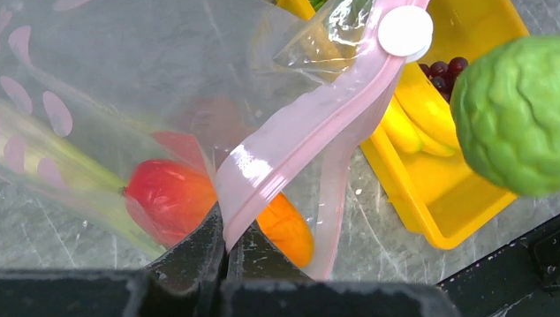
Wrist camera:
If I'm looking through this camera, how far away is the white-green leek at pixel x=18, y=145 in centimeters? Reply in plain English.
32.7 cm, roughly.

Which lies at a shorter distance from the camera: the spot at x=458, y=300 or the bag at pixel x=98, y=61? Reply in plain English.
The bag at pixel x=98, y=61 sits closer.

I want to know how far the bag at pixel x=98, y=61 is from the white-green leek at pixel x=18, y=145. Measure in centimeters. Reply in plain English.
10.9 cm or so.

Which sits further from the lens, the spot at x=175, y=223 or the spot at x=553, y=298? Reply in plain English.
The spot at x=553, y=298 is further.

